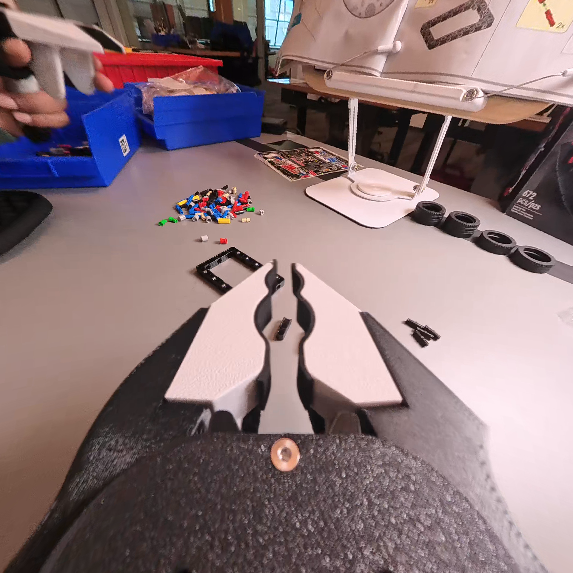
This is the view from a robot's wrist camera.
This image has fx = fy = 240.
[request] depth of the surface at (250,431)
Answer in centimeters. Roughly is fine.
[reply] 17 cm
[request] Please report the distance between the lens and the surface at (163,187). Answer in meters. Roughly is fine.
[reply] 0.43 m
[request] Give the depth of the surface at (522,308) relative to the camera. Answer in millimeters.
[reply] 263 mm
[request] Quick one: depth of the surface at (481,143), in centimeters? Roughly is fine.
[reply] 143 cm
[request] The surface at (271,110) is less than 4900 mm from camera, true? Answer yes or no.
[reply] Yes
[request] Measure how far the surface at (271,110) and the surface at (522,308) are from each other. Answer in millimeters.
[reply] 4615 mm
